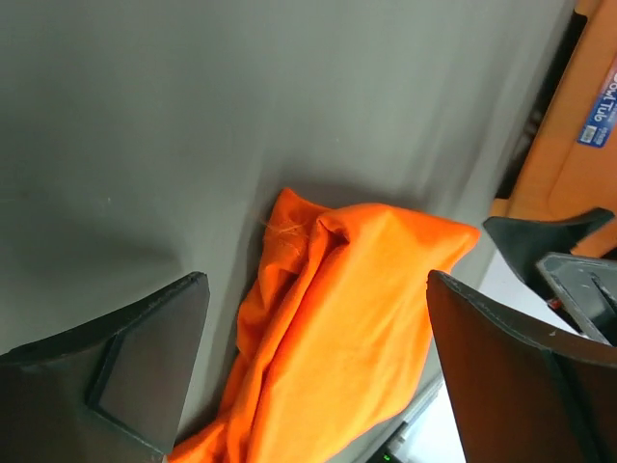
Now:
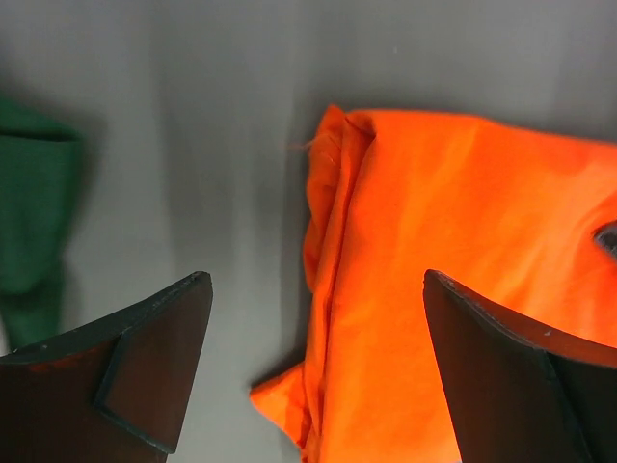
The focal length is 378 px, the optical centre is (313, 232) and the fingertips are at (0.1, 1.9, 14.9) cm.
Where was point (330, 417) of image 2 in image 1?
out of view
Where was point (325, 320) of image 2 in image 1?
[260, 382]
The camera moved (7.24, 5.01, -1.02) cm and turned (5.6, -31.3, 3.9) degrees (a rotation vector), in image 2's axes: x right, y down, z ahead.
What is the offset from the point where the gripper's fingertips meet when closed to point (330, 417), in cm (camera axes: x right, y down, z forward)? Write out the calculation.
Match in image 1: out of view, so can't triangulate
Depth ~ 18.1 cm
Right of the camera = (x - centre x) * depth / focal length = (330 - 313) * 18.1 / 378 = 0.8 cm
Down from the camera = (y - centre y) * depth / focal length = (417 - 232) * 18.1 / 378 = 8.9 cm
Offset = (right, down, depth) - fingertips = (0.8, 8.9, 18.1) - (0.1, 1.9, 14.9) = (0.7, 7.0, 3.2) cm
Between the fingers? no
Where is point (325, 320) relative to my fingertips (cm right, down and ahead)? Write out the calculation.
Match in image 1: (260, 382)
Lens distortion: small
Without the rotation = (260, 382) rotated by (-5.6, 31.3, -3.9) degrees = (493, 439)
Shift in x = 493 - 325 = 168 px
Pixels from centre = 493 - 313 = 180 px
Depth = (focal length * move right - pixels from centre * move ahead) / shift = (378 * 7.24 - 180 * (-1.02)) / 168 = (2736.72 - (-183.6)) / 168 = 2920.32 / 168 = 17.4 cm
Right of the camera = (x - centre x) * depth / focal length = (325 - 313) * 17.4 / 378 = 0.6 cm
Down from the camera = (y - centre y) * depth / focal length = (320 - 232) * 17.4 / 378 = 4.1 cm
Offset = (right, down, depth) - fingertips = (0.6, 4.1, 17.4) - (0.1, 1.9, 14.9) = (0.5, 2.2, 2.5) cm
Between the fingers? no
